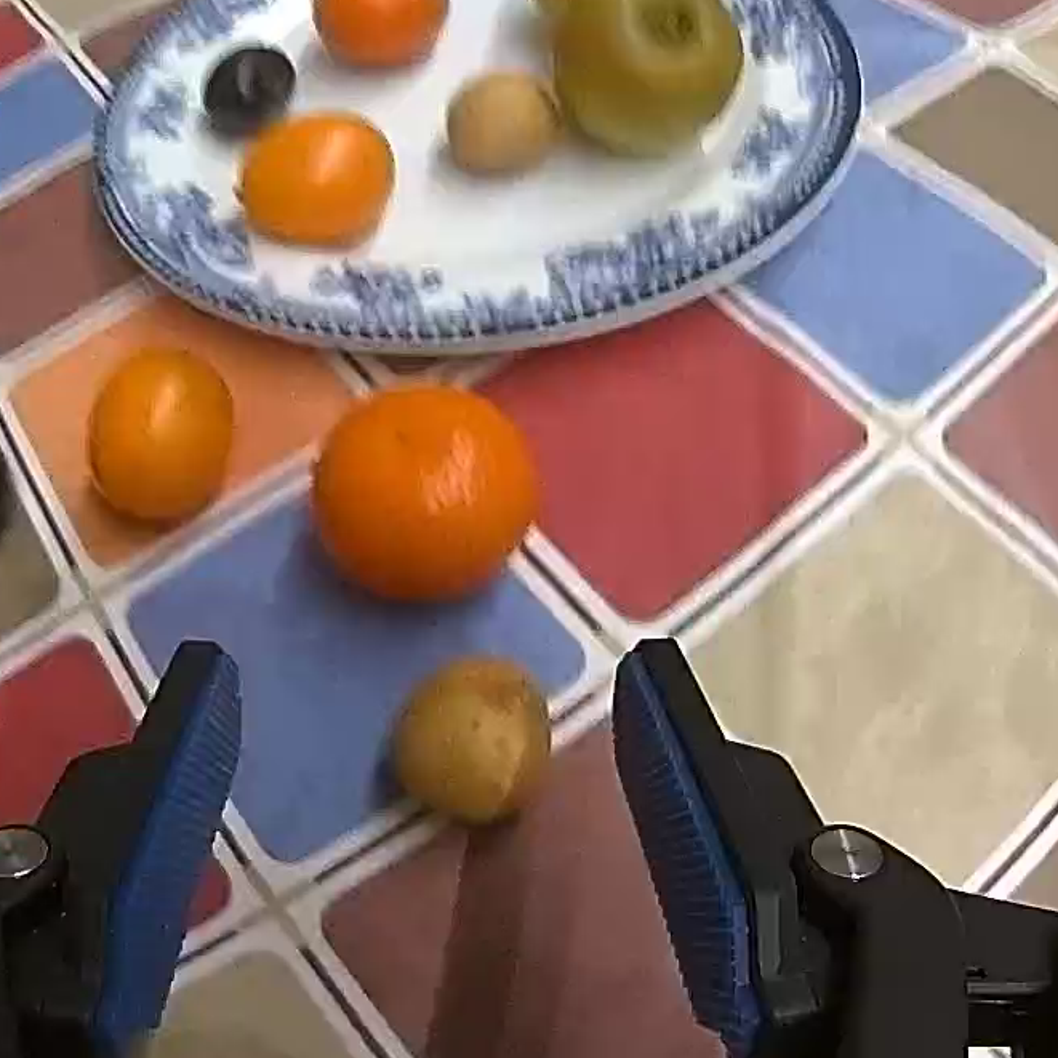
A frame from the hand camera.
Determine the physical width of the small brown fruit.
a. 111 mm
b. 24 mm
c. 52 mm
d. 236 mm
b.
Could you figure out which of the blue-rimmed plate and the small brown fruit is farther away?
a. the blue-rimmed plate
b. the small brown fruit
a.
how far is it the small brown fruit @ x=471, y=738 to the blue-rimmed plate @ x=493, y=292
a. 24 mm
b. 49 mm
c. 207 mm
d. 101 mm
d.
